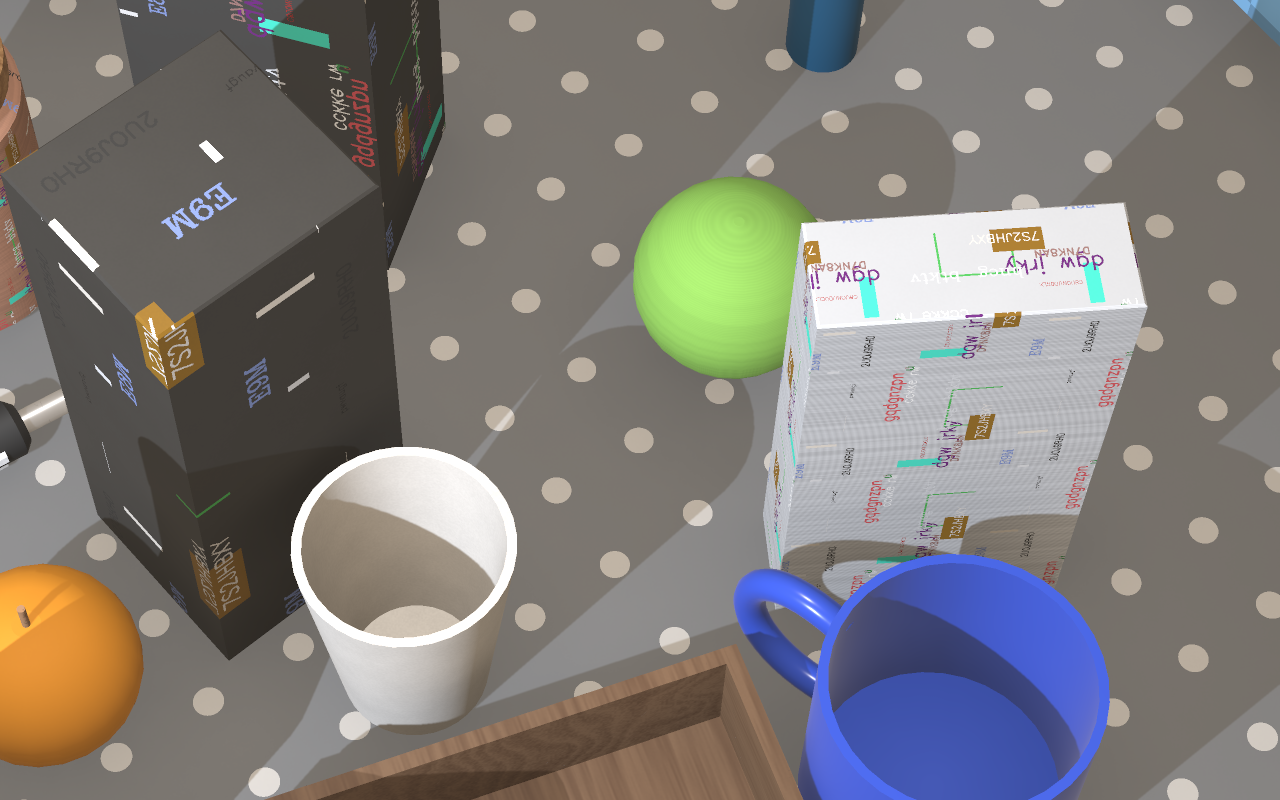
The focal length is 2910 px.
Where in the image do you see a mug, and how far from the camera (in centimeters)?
[938,682], 92.4 centimeters

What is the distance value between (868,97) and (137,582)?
314 millimetres

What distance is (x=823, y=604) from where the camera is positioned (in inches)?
33.94

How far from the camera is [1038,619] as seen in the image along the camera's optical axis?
2.854 ft

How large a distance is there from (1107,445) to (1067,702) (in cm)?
12.3

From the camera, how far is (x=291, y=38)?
90.0cm

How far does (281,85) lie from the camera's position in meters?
0.924

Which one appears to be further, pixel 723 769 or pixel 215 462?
pixel 723 769

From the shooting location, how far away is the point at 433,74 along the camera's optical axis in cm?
99.0

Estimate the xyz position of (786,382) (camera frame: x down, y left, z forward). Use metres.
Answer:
(-0.005, -0.044, 0.868)

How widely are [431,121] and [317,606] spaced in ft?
0.746

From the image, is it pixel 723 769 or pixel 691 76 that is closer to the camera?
pixel 723 769

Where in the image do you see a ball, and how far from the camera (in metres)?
(721, 275), 0.931 metres

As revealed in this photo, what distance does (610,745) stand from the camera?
2.968 ft

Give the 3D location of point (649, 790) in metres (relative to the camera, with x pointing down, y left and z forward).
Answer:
(0.121, -0.003, 0.904)

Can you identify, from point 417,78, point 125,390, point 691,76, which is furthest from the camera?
point 691,76

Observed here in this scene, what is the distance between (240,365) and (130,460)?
8.4cm

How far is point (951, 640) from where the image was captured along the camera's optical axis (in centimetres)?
90.5

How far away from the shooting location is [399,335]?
0.988m
